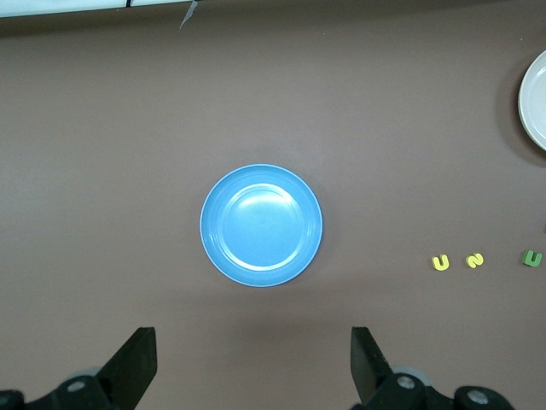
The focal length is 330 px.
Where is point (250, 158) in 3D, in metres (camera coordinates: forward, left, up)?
(0.561, 0.043, 0.085)

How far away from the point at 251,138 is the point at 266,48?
0.520 ft

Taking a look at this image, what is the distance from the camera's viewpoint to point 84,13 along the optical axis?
0.58 m

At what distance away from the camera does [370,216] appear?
551mm

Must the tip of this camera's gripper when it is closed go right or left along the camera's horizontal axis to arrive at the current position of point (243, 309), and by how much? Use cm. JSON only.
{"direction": "left", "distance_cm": 4.4}

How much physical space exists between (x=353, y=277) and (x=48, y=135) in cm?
58.2

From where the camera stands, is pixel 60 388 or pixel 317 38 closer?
pixel 60 388

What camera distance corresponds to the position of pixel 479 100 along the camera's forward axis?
54.8 cm

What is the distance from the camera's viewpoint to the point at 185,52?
569 millimetres

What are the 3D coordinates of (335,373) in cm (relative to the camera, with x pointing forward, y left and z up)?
(54.7, -10.0, -27.4)

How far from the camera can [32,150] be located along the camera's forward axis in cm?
57.4

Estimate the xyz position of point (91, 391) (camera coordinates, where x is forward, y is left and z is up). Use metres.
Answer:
(0.101, 0.057, -0.056)

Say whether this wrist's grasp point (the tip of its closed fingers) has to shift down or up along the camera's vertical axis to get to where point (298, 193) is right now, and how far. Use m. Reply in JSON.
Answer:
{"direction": "up", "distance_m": 0.087}

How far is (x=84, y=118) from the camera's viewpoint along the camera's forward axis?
572mm

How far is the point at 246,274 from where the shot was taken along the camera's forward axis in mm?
542

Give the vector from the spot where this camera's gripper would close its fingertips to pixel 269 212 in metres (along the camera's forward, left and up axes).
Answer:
(0.386, 0.000, 0.056)

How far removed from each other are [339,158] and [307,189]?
7.9 cm

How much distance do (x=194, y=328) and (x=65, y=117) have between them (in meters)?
0.43

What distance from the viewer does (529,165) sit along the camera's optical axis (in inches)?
21.40

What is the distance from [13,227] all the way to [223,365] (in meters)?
0.44

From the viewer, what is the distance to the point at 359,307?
549 millimetres

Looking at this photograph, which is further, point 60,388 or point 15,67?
point 15,67

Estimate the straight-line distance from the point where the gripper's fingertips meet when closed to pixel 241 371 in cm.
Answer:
44.6

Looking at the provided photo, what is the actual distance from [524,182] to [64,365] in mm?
837
